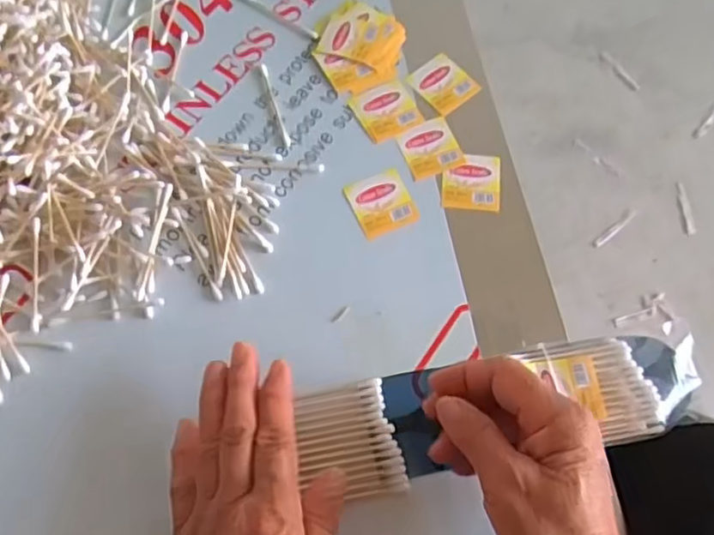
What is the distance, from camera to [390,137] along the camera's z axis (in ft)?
1.506

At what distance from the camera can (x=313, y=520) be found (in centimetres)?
31.7

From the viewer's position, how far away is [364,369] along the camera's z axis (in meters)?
0.393

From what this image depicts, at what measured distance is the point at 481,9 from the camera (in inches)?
41.45

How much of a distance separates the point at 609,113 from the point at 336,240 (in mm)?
745

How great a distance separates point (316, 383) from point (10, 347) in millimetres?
183

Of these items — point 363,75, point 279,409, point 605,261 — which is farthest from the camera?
point 605,261

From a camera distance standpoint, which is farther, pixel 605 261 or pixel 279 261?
pixel 605 261

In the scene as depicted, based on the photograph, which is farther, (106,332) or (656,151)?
(656,151)

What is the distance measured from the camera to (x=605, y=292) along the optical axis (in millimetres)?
898

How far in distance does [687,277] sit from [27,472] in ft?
2.746

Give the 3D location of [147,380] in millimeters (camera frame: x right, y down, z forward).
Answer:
(-127, 69, 396)

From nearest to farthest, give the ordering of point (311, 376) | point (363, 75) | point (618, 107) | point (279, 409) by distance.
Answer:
point (279, 409), point (311, 376), point (363, 75), point (618, 107)

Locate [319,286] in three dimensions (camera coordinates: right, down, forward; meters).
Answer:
(-0.024, 0.012, 0.416)

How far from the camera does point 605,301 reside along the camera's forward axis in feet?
2.935

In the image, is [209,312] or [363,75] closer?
[209,312]

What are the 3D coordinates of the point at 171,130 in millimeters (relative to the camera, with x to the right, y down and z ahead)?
(-129, -95, 452)

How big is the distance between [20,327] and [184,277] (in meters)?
0.101

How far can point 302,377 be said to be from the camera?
0.387m

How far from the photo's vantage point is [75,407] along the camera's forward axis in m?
0.389

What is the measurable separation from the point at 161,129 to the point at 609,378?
33.3 centimetres

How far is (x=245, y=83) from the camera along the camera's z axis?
18.70 inches

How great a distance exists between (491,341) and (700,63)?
0.856 meters
